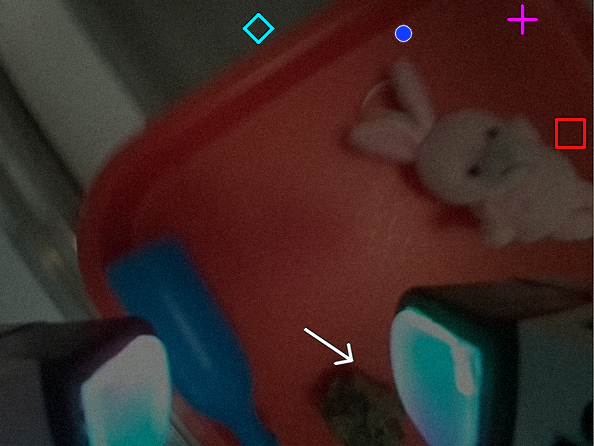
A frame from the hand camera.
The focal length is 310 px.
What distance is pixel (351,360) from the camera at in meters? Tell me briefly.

I'd say 0.150 m.

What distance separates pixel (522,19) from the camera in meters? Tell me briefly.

Approximately 0.138 m.

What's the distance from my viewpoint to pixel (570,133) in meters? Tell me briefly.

About 0.142 m.

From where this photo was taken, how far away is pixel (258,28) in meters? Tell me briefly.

Depth: 0.137 m.

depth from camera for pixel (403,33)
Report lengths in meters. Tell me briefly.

0.136 m from the camera.

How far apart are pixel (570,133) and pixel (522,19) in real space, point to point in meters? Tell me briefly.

0.063 m

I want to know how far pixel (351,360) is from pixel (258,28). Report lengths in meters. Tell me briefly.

~0.165 m

